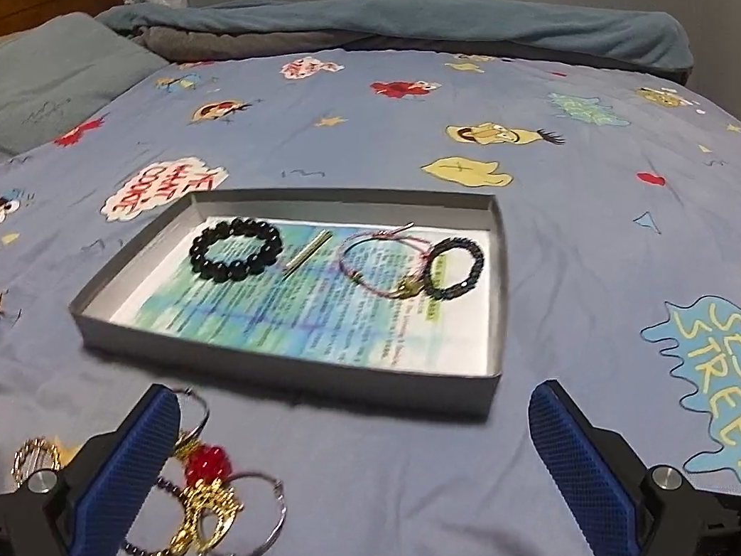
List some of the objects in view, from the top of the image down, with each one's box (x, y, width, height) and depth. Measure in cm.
1. gray shallow box: [70, 189, 437, 226]; 29.8 cm
2. black bead bracelet: [189, 218, 94, 65]; 33.7 cm
3. gold hair clip: [11, 437, 54, 51]; 20.8 cm

